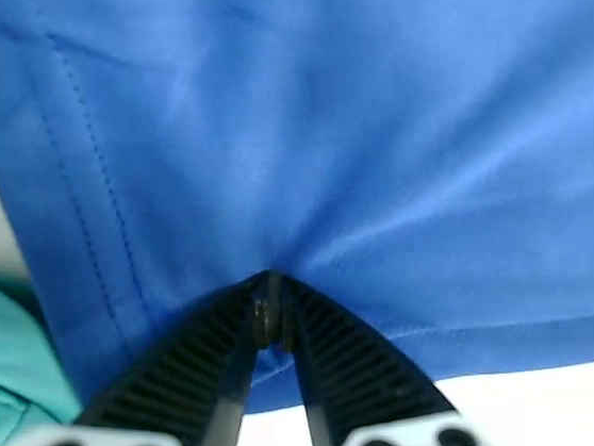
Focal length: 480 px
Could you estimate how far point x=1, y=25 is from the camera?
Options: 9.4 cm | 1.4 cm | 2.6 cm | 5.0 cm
9.4 cm
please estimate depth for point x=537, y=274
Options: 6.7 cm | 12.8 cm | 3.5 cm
12.8 cm
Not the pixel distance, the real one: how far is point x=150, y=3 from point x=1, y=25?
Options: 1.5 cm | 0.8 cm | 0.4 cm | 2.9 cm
2.9 cm
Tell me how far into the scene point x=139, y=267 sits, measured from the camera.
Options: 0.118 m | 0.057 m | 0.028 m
0.118 m
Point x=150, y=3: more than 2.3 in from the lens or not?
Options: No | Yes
Yes
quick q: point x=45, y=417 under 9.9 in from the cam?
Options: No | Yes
Yes
